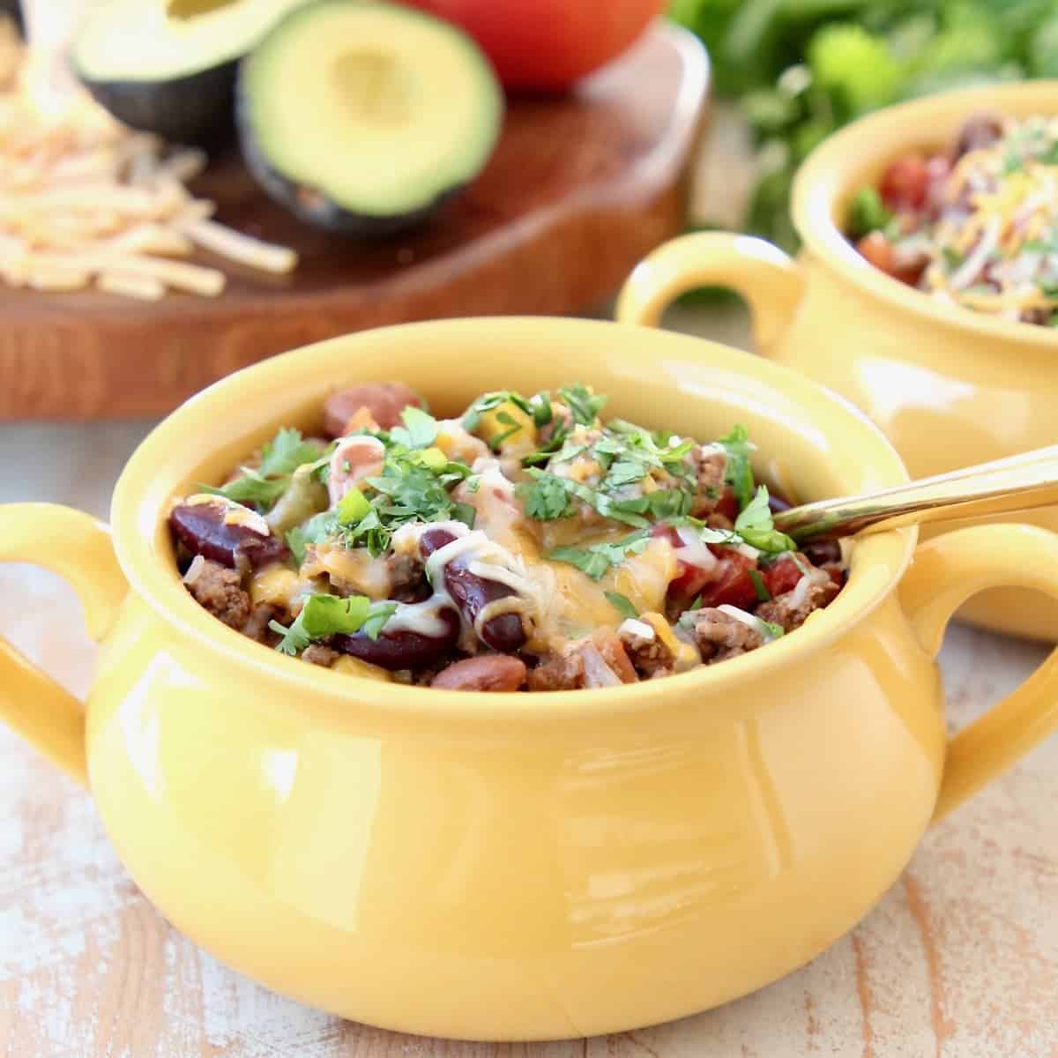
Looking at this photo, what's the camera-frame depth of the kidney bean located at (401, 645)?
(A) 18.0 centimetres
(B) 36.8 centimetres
(B) 36.8 centimetres
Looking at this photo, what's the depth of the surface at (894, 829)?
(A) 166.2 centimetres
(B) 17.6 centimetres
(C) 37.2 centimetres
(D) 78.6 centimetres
(C) 37.2 centimetres
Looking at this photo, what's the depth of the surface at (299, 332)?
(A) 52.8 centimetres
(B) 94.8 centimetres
(A) 52.8 centimetres
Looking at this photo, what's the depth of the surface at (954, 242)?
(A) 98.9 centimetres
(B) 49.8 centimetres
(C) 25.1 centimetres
(B) 49.8 centimetres
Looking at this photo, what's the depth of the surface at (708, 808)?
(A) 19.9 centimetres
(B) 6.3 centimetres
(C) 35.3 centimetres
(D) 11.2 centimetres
(C) 35.3 centimetres
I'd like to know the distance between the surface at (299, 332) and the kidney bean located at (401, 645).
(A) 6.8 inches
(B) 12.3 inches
(A) 6.8 inches
